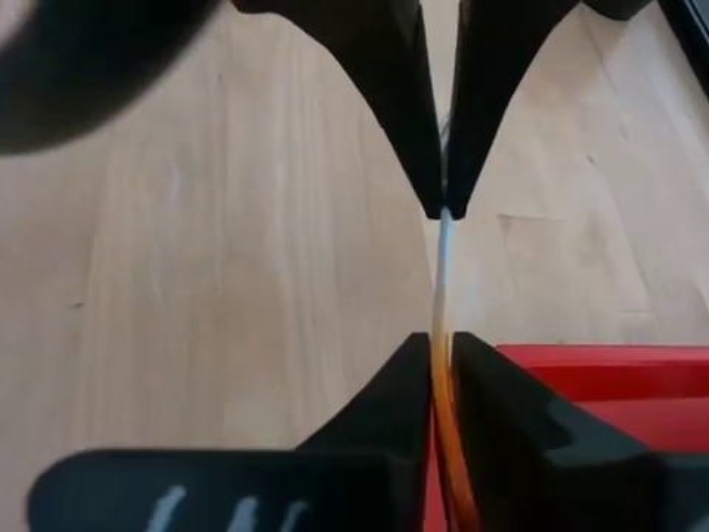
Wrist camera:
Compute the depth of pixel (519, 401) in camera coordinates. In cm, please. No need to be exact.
Approx. 7 cm
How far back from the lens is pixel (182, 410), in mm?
Approx. 166 mm
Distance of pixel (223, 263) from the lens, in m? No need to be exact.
Approx. 0.19 m
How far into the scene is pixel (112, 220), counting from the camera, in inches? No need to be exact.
Approx. 7 in
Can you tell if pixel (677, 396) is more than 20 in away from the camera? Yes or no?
No
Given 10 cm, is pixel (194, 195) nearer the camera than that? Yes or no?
No
